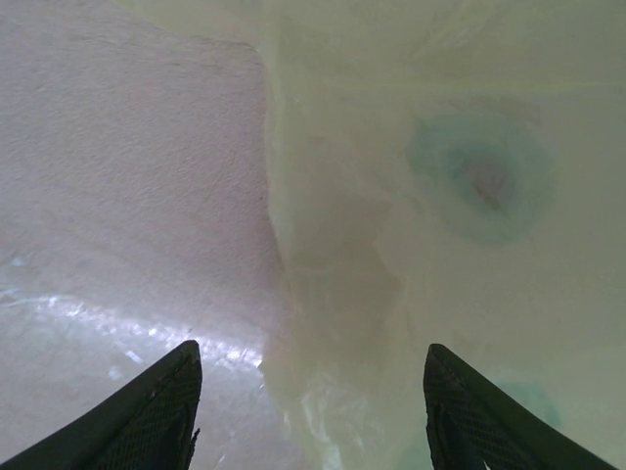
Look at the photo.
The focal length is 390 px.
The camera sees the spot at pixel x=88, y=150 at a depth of 11.7 centimetres.
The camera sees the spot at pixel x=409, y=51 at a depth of 10.9 centimetres.
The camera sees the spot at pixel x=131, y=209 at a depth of 12.0 centimetres.
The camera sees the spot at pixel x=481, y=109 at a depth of 11.1 centimetres.
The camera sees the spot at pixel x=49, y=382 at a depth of 13.3 centimetres.
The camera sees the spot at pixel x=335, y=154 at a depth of 11.5 centimetres.
